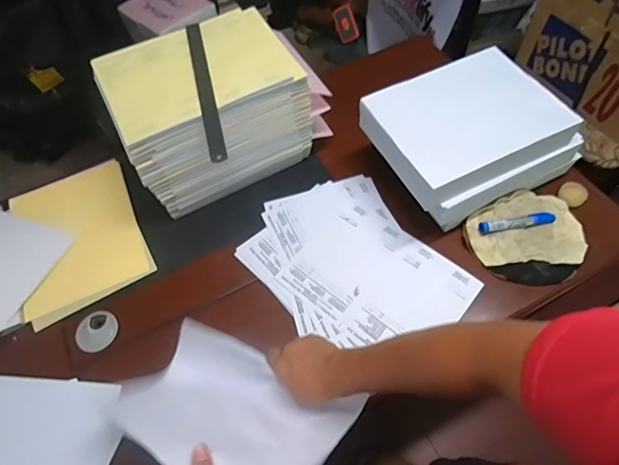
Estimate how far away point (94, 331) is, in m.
0.690
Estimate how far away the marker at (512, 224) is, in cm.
72.0
